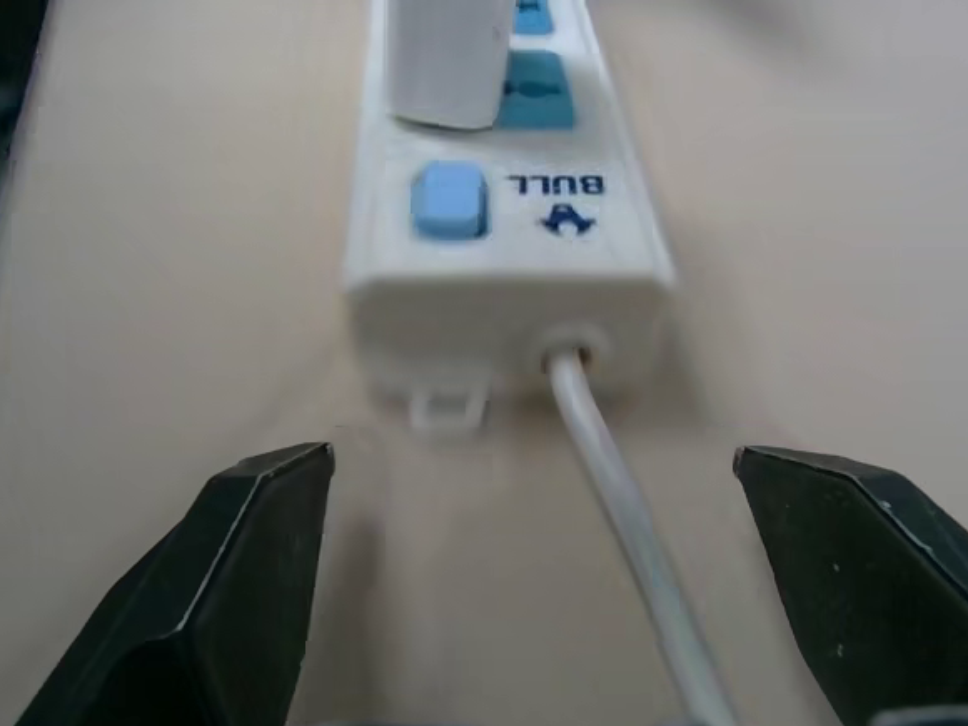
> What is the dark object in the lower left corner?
A gripper finger
> For my lab report, what is the width of the switch at column 451, row 199 in cm? Leave out the unit.
1.3
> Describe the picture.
A white BULL power strip with a blue switch and a white cord lies on a beige surface, with two dark gripper fingers at the lower left and right.
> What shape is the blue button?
The blue button is roughly square with rounded corners.
